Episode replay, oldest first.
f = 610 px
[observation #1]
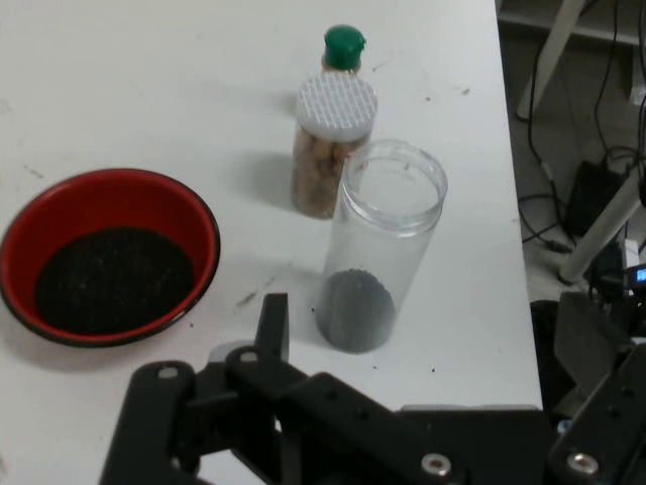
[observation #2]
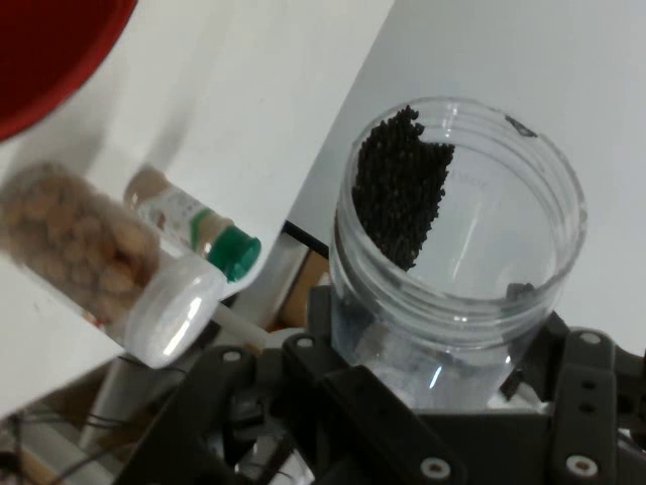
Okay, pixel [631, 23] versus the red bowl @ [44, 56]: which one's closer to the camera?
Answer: The red bowl @ [44, 56].
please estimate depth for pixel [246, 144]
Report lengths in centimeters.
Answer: 57.8 cm.
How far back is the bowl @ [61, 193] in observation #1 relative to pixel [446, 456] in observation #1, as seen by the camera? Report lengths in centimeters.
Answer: 38.3 cm.
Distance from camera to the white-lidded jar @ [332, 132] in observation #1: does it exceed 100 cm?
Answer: No.
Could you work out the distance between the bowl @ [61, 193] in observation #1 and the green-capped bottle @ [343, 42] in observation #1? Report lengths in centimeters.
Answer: 27.2 cm.
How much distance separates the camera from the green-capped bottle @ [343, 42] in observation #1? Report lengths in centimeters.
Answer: 54.8 cm.
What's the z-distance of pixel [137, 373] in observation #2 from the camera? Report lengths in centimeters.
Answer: 147.1 cm.
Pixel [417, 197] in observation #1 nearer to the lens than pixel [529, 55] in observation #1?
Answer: Yes.
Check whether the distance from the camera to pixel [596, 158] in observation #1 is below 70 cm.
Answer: No.
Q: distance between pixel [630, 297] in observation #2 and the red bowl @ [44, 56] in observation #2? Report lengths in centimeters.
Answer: 92.3 cm.
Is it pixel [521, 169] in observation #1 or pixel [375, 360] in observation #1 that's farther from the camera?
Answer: Pixel [521, 169] in observation #1.
